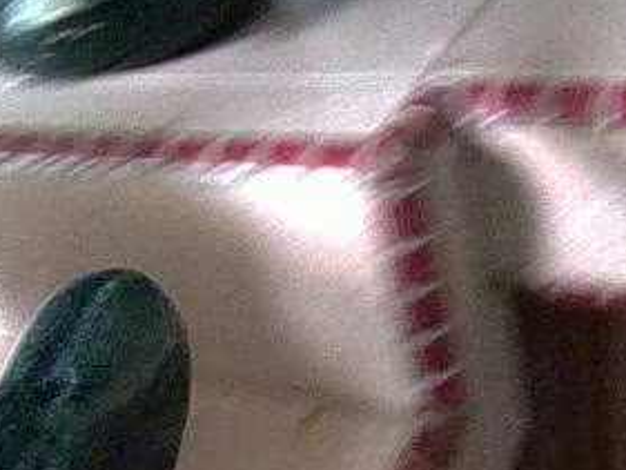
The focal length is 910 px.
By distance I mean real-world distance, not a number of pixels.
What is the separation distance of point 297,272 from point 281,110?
2.40 inches

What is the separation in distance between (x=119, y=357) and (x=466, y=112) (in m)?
0.250

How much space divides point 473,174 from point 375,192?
50mm

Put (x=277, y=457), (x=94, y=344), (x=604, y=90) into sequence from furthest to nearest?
(x=277, y=457) → (x=604, y=90) → (x=94, y=344)

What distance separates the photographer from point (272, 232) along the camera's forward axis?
0.329 meters

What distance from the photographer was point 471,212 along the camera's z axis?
0.337 m

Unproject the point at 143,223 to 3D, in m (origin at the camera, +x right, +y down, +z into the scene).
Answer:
(-0.066, -0.004, 0.363)

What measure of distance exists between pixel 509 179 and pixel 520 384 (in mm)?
117

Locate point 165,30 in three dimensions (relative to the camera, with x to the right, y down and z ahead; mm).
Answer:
(-63, -89, 412)

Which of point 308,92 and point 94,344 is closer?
point 94,344

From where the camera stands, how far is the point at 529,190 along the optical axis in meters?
0.319

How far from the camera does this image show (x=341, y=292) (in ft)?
1.069

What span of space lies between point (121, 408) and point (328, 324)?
0.260 metres

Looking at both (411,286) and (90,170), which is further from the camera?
(90,170)

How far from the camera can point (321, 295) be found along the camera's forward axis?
33.2 cm

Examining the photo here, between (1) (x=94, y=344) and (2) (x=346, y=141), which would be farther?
(2) (x=346, y=141)

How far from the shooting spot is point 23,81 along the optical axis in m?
0.441

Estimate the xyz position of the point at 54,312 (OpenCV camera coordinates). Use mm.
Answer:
(-25, 8, 92)

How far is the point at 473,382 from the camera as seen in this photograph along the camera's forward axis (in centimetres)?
35.6

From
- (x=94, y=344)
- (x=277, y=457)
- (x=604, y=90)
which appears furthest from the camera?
(x=277, y=457)

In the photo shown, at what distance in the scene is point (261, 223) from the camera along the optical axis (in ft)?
1.081

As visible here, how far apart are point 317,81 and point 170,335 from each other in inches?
10.67

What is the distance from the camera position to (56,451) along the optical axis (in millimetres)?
70
